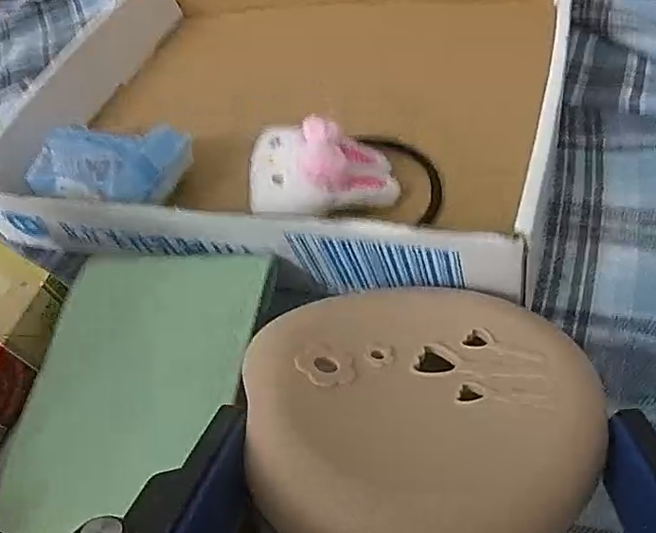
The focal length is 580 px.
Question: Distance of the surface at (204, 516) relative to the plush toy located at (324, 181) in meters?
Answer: Measured in 3D, the distance from the plush toy located at (324, 181) to the surface at (204, 516) is 0.11 m.

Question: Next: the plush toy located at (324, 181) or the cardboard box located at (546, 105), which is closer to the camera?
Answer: Out of the plush toy located at (324, 181) and the cardboard box located at (546, 105), closest to the camera is the cardboard box.

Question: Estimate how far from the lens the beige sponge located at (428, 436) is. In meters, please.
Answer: The beige sponge located at (428, 436) has a depth from the camera of 0.10 m.

